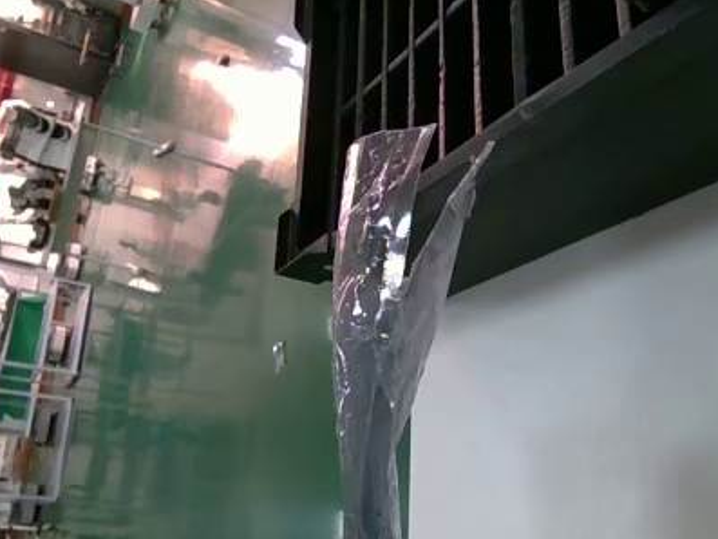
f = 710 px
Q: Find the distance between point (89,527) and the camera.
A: Depth: 192.0 inches.
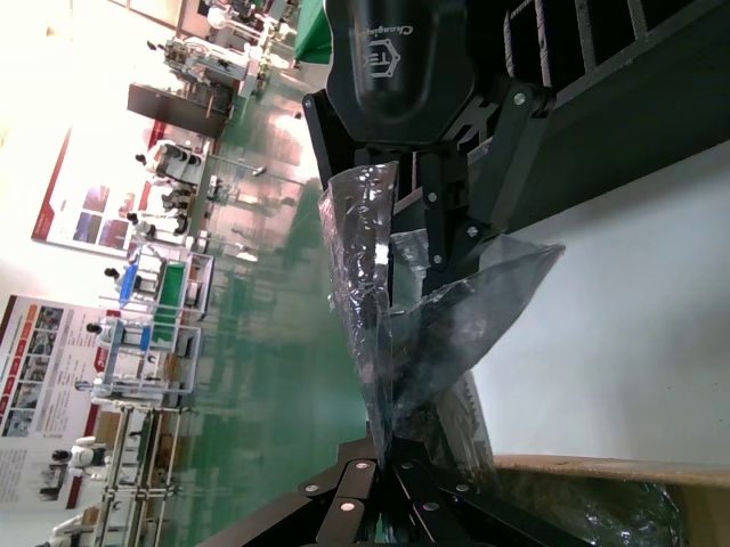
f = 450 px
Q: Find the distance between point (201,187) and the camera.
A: Depth: 180.2 inches.
